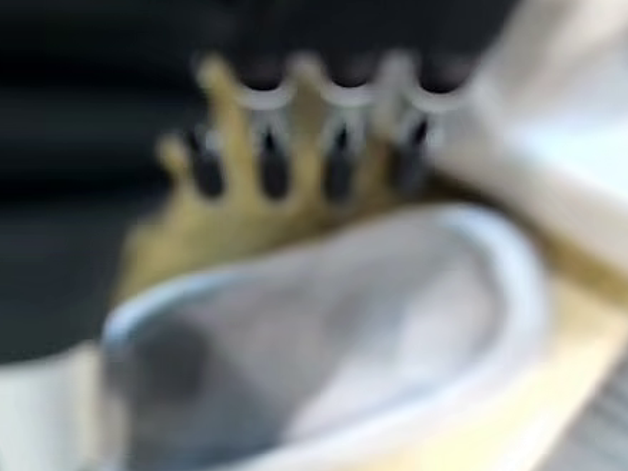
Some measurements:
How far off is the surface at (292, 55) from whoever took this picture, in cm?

10.9 cm

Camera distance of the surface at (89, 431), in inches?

5.1 in

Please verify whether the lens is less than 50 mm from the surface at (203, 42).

no

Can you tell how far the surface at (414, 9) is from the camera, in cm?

10.5 cm

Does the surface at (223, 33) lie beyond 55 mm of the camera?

yes

